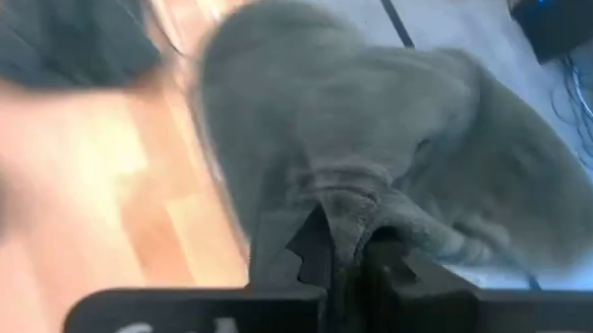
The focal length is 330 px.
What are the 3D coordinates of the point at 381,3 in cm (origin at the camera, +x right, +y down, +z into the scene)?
(50.6, -96.6, 194.8)

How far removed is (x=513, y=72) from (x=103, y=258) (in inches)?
101.03

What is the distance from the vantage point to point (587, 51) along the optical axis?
7.606 ft

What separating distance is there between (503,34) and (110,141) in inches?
104.25

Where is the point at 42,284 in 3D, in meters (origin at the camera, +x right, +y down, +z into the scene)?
(-0.257, 0.120, 0.331)

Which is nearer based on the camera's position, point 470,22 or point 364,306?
point 364,306

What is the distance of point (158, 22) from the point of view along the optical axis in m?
0.454

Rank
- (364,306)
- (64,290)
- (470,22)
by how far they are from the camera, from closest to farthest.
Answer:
1. (364,306)
2. (64,290)
3. (470,22)

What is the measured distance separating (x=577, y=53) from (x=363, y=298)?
3174mm

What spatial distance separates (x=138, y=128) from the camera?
408 millimetres

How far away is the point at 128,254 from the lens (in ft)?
1.202

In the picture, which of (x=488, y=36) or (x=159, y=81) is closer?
(x=159, y=81)

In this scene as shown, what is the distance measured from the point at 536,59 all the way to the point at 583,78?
15.86 inches

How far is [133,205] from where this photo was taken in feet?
1.252

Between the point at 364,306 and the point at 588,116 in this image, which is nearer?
the point at 364,306

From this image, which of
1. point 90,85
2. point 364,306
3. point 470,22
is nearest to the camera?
point 364,306

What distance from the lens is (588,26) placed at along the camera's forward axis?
202.4 centimetres

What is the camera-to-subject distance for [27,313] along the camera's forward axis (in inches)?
12.66

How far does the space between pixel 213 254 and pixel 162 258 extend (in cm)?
5.7

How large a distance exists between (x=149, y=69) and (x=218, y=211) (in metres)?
0.207

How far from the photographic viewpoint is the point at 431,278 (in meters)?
0.061

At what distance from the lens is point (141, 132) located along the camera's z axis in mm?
407

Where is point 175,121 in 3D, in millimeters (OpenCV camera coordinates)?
(-156, -58, 426)
